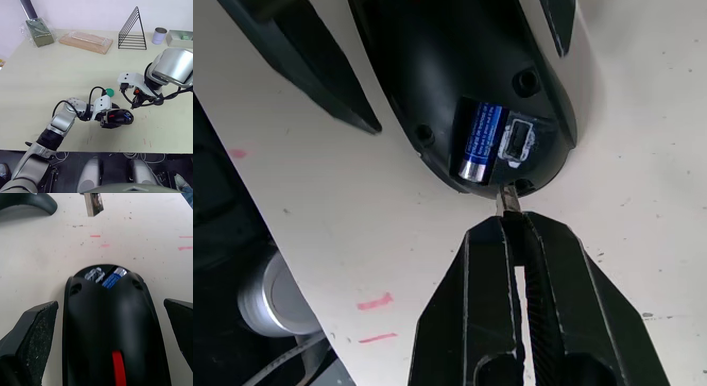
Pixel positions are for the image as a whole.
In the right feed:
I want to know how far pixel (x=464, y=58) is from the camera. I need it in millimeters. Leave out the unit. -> 140
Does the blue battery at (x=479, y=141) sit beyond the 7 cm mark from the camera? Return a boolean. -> true
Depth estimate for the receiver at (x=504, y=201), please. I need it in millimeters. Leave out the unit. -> 133
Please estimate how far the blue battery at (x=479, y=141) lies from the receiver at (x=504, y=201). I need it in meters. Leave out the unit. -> 0.026
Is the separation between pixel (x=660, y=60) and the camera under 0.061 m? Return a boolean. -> false
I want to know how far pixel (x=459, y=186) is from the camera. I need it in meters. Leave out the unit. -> 0.160
